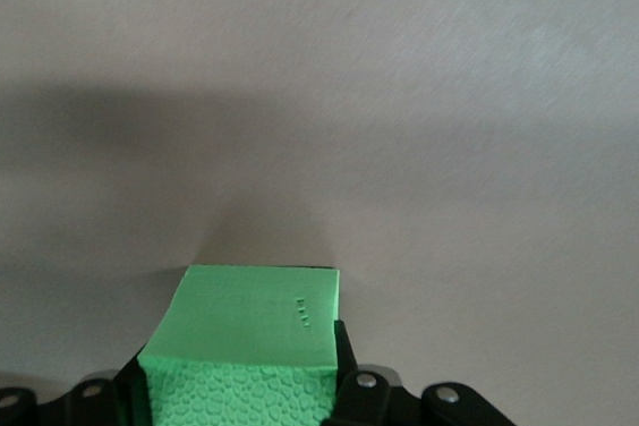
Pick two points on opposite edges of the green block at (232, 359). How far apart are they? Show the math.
Actual size ≈ 5.7 cm
Edge pixels: (138, 357), (335, 362)
Size in pixels = sqrt((335 - 138)^2 + (362 - 357)^2) = 197 px
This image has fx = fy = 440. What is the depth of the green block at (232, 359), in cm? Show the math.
Depth = focal length * actual size / size in pixels = 440 * 5.7 / 197 = 12.7 cm
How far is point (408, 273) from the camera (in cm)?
17.5
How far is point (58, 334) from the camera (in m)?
0.19
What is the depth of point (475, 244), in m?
0.17
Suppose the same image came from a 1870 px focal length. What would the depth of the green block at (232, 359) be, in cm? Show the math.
Depth = focal length * actual size / size in pixels = 1870 * 5.7 / 197 = 54.1 cm
